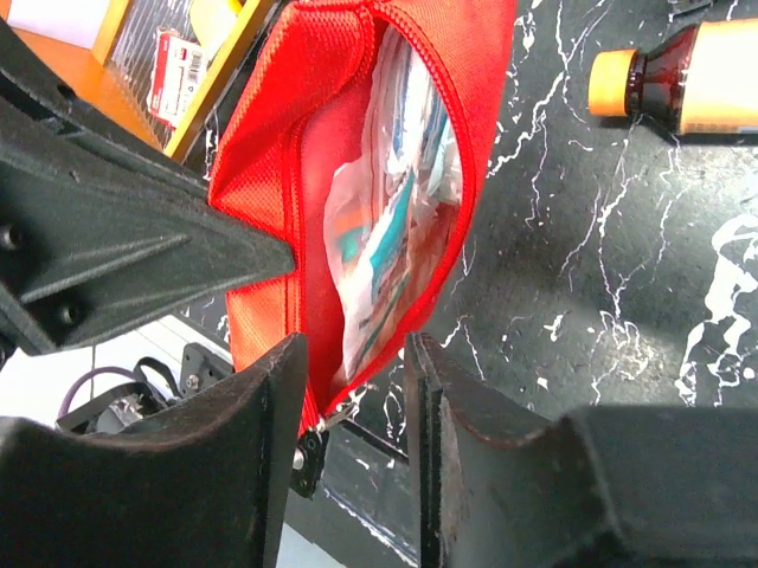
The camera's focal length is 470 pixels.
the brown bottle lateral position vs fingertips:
right 0.14 m
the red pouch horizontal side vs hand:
left
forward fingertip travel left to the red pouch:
0.04 m
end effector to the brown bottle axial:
0.10 m
